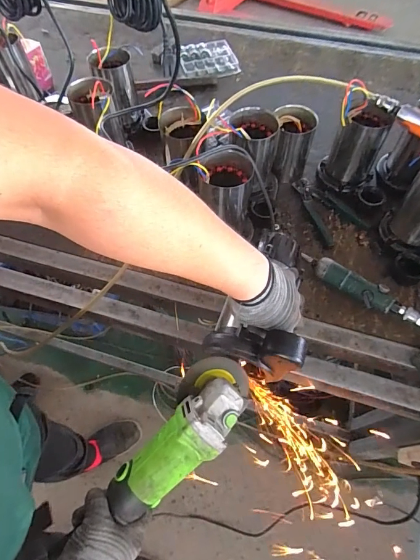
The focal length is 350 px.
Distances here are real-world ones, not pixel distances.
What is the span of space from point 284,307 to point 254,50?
909 mm

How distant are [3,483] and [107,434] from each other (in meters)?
0.992

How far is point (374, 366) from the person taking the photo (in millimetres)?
625

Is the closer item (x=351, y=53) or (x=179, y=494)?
(x=351, y=53)

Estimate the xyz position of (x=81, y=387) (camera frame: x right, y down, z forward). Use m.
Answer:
(-0.487, 0.403, 1.328)

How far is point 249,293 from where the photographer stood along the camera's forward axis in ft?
1.315

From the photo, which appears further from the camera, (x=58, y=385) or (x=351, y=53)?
(x=58, y=385)

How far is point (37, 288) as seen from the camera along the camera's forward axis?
651 millimetres

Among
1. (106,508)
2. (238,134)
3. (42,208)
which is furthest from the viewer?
(238,134)

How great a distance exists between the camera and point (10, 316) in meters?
1.405

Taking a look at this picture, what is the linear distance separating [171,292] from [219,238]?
32.4 cm

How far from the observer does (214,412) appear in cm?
45.8

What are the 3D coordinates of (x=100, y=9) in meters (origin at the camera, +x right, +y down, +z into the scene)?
(-0.364, -0.903, 1.155)

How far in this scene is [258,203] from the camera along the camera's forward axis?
727mm

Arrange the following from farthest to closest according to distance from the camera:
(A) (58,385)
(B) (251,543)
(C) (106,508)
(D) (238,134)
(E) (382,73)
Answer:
(A) (58,385) > (B) (251,543) > (E) (382,73) > (D) (238,134) > (C) (106,508)

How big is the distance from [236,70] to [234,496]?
4.287ft

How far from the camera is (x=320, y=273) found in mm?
637

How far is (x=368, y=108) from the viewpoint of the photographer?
0.672 metres

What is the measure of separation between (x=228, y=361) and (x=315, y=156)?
56.5 cm

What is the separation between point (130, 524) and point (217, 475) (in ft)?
2.799

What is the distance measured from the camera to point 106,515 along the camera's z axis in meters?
0.429

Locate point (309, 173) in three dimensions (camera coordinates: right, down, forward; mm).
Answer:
(231, -248, 815)
